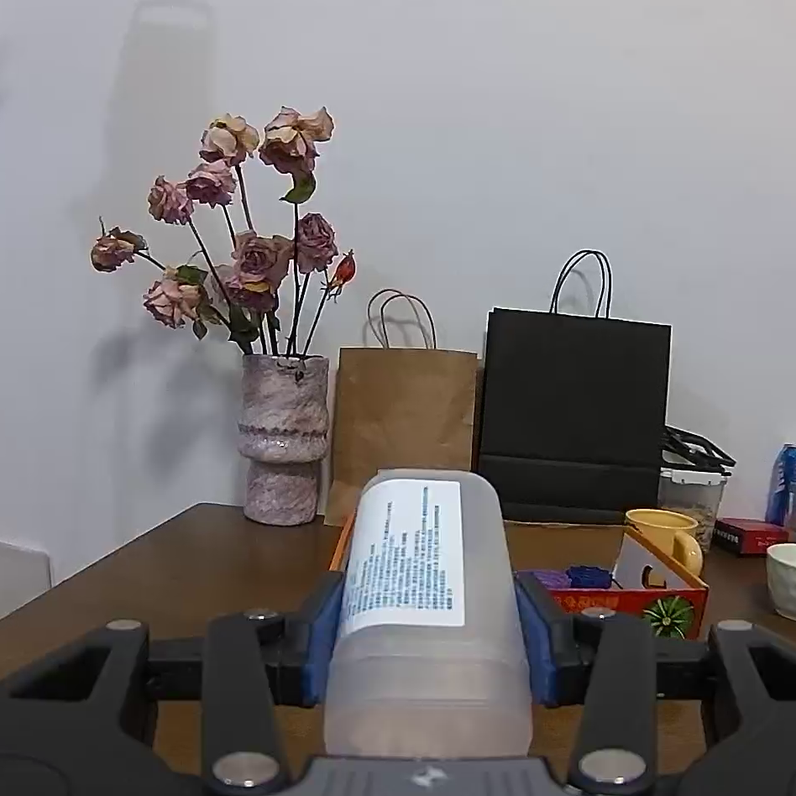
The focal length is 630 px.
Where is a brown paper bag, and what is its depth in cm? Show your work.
Location: (404, 407)
Endpoints: (335, 404), (474, 416)
Size in the image = sqrt((474 - 335)**2 + (416 - 404)**2) = 140 px
True size ~ 20.7 cm
Distance = focal length * true size / size in the image = 630 * 20.7 / 140 = 93.2 cm
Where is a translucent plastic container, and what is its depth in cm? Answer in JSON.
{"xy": [427, 677], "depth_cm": 10.4}
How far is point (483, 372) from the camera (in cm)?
86.3
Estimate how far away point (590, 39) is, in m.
0.882
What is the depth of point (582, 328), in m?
0.832
